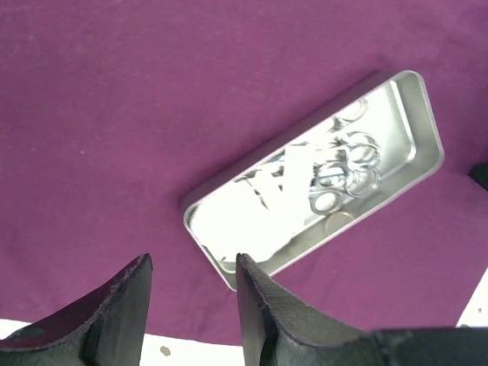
Which side, right or left, should the arm veer to avoid clipping the purple cloth at (x=83, y=107)? Answer: right
Suppose the planner flips the frame vertically. Which side, right or left, holds the purple cloth at (x=83, y=107)? Answer: left
